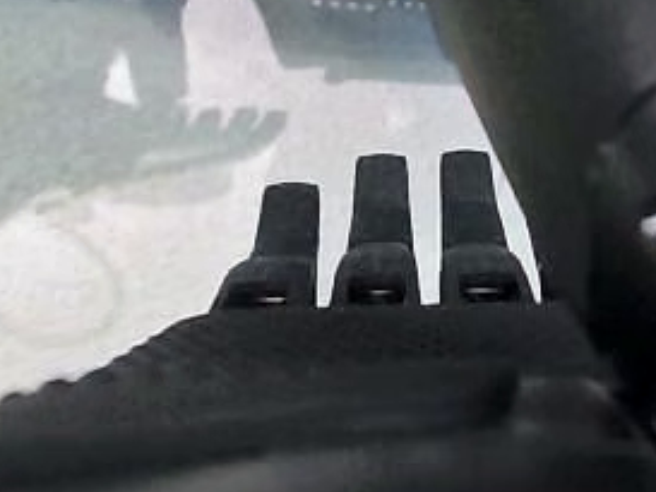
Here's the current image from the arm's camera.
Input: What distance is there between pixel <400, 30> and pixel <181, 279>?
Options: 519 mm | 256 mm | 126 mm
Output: 256 mm
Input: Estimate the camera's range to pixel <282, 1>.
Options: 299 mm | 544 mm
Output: 544 mm
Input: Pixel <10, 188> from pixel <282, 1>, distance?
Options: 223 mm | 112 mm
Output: 223 mm
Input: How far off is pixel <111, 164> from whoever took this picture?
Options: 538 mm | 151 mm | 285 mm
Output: 538 mm
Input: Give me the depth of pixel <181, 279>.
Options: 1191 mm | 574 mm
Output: 574 mm
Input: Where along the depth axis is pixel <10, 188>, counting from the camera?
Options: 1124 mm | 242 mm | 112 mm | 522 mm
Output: 522 mm
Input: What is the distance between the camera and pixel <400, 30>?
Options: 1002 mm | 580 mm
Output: 580 mm
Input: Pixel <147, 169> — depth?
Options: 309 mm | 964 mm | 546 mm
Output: 546 mm
